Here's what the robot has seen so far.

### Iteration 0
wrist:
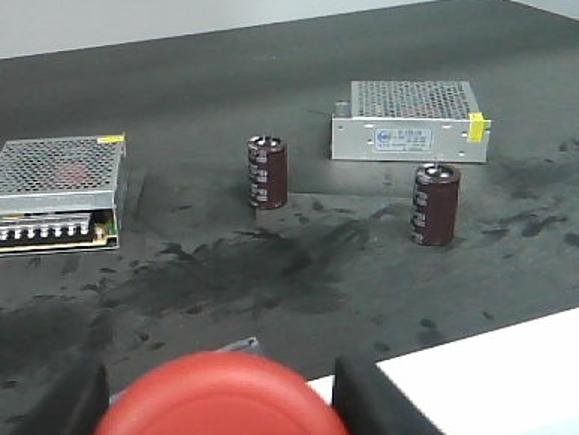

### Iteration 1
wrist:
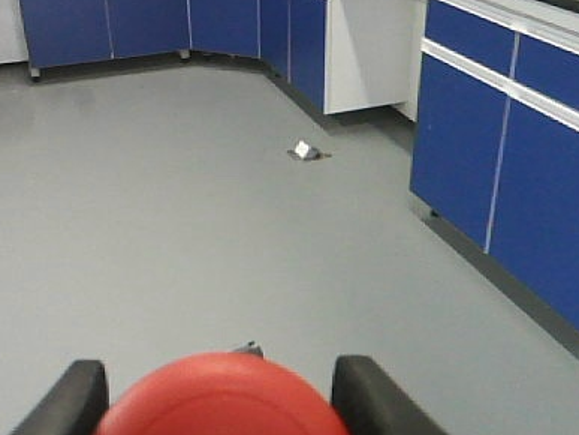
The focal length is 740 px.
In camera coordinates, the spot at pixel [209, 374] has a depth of 10.0 cm.
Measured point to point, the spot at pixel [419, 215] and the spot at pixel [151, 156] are 100.3 cm apart.
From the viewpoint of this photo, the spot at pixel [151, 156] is 268.4 cm away.
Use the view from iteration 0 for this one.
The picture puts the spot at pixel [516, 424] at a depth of 35.7 cm.
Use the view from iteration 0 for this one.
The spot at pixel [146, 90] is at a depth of 82.1 cm.
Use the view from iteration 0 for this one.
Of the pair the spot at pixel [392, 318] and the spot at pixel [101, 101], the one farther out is the spot at pixel [101, 101].
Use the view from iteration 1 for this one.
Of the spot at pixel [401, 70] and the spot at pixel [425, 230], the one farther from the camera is the spot at pixel [401, 70].
